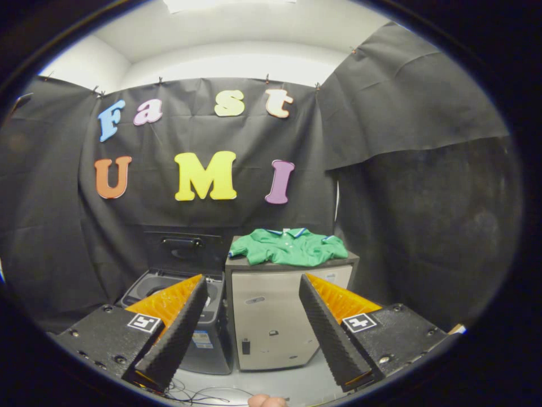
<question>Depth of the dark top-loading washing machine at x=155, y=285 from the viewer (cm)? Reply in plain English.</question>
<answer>The camera is separated from the dark top-loading washing machine at x=155, y=285 by 60 centimeters.</answer>
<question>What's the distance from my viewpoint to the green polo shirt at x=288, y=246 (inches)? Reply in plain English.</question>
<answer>The distance between the lens and the green polo shirt at x=288, y=246 is 21 inches.</answer>
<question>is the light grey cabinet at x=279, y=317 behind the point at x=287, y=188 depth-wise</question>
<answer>no</answer>
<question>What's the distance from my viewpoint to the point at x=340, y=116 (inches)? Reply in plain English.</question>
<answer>The depth of the point at x=340, y=116 is 35 inches.</answer>
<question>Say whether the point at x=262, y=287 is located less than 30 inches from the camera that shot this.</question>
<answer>yes</answer>
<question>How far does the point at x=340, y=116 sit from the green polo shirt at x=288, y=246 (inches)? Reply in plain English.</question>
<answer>The estimated distance from the point at x=340, y=116 to the green polo shirt at x=288, y=246 is 35 inches.</answer>
